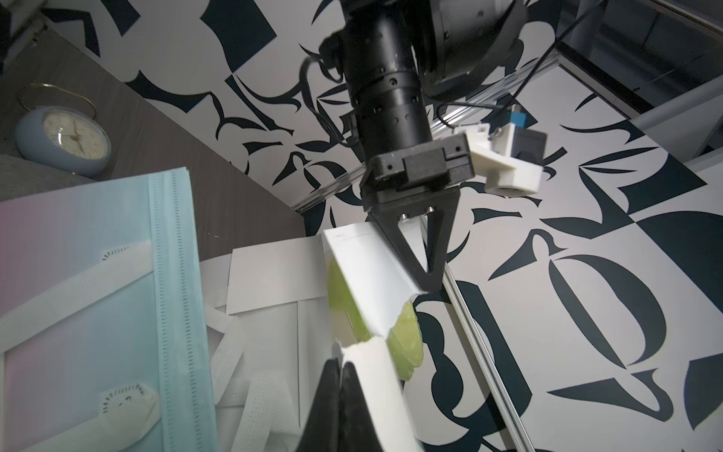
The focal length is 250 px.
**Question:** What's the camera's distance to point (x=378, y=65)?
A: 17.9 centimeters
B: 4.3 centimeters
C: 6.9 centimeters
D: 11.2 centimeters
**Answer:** A

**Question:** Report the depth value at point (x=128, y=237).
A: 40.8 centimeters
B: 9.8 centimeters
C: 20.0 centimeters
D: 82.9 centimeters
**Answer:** C

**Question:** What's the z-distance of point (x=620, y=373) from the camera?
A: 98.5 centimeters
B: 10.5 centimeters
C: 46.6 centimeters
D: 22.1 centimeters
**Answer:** C

